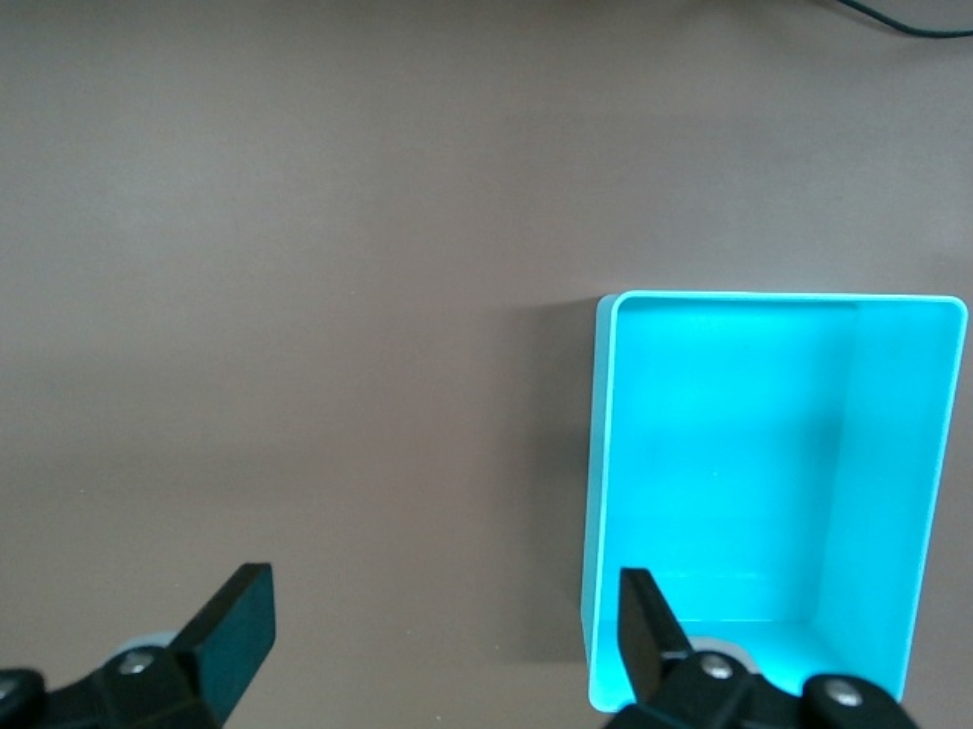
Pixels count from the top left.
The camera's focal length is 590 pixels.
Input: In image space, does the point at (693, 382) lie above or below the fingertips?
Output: above
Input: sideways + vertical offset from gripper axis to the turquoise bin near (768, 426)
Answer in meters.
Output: right 0.255, then down 0.031
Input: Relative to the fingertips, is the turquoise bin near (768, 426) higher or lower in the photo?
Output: higher
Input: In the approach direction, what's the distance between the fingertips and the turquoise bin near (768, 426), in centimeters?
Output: 33.9
